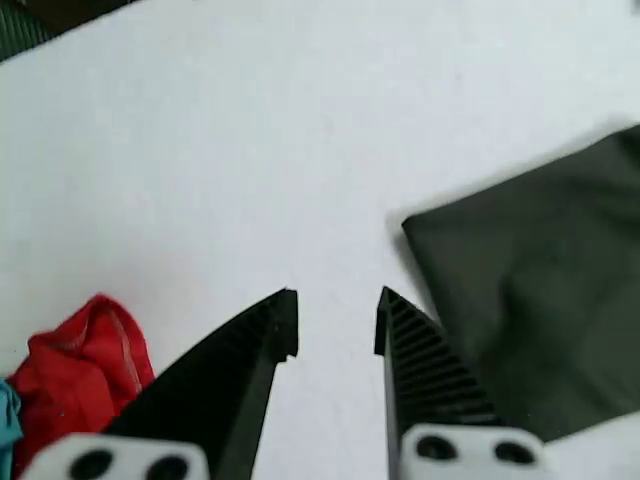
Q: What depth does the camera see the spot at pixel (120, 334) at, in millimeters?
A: It's about 316 mm away.
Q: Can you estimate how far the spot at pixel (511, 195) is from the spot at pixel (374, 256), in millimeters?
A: I get 97 mm.
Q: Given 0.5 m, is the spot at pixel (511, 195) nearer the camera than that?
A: Yep.
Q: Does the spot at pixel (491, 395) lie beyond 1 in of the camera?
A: Yep.
